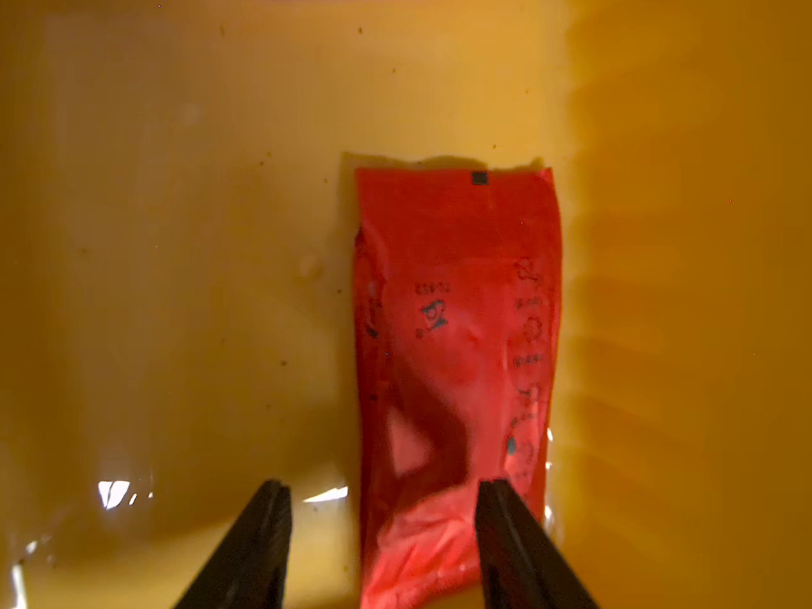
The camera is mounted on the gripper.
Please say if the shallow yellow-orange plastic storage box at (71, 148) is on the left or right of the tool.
left
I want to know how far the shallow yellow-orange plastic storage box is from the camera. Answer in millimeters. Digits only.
81
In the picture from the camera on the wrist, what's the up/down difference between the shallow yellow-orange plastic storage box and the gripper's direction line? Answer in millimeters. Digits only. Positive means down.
-68
